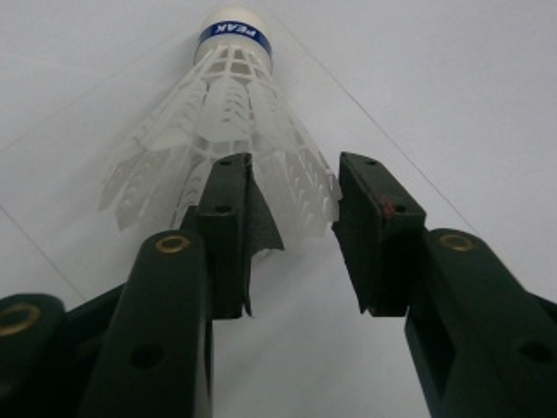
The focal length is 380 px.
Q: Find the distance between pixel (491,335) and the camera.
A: 5.5 centimeters
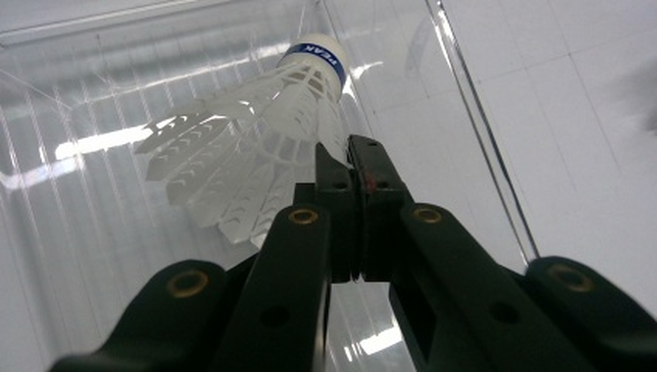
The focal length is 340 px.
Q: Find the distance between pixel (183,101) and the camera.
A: 14.8 centimeters
